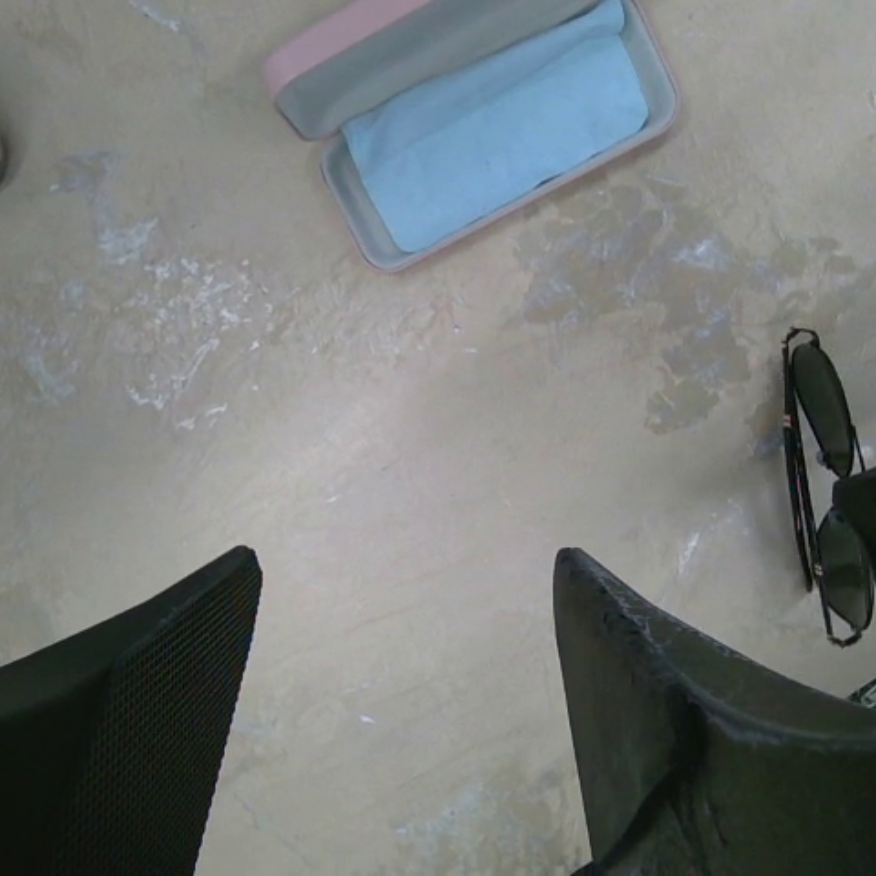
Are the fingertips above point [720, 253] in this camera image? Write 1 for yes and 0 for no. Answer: 0
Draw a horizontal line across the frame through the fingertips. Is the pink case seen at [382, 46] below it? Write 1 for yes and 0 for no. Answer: 0
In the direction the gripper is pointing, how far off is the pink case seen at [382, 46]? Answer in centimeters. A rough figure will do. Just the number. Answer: 22
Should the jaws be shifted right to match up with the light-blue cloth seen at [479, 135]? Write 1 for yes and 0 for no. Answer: 1
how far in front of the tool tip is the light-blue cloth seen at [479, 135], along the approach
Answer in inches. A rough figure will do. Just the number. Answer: 10
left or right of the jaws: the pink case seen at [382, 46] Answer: left
